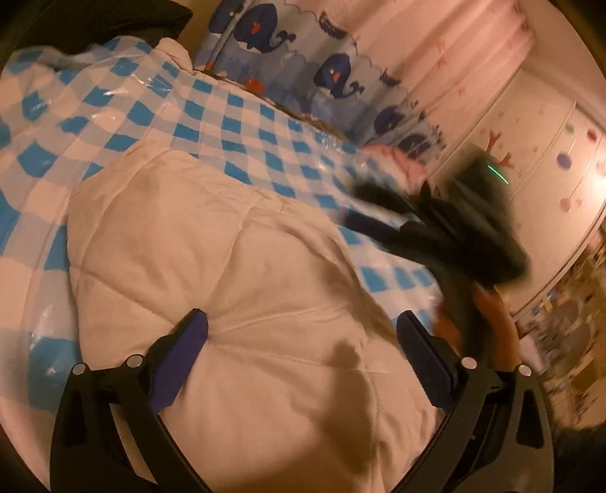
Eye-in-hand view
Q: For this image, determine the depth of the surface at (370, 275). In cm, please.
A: 44.6 centimeters
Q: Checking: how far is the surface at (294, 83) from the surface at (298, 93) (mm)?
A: 48 millimeters
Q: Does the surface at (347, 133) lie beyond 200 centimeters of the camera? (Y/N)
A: N
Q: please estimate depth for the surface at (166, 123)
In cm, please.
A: 35.8 centimeters
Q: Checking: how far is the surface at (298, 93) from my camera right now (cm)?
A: 82.8 centimeters
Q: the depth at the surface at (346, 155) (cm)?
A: 78.7 centimeters
